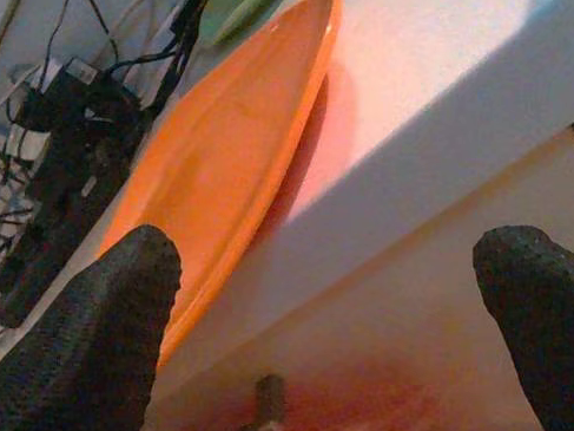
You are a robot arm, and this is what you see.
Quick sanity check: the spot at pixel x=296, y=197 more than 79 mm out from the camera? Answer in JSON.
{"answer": true}

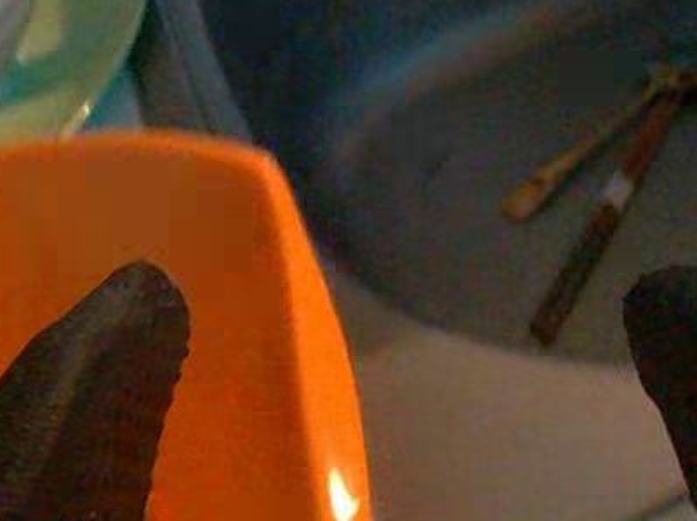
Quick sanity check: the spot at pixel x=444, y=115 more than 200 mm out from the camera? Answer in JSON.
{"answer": true}

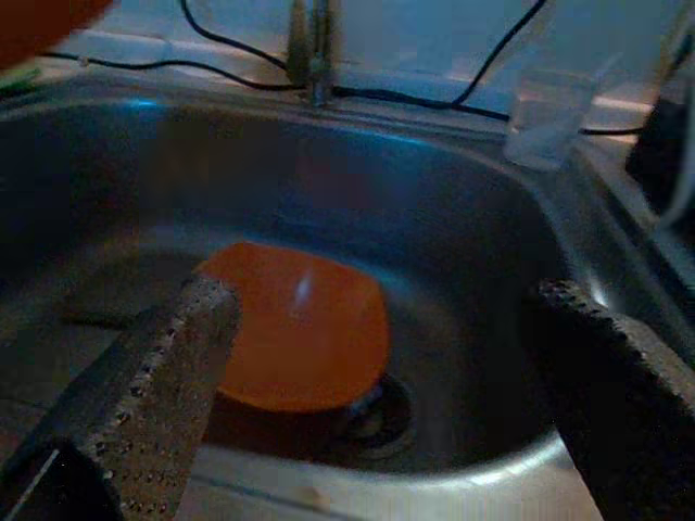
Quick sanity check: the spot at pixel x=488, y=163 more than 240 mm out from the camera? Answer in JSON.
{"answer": true}

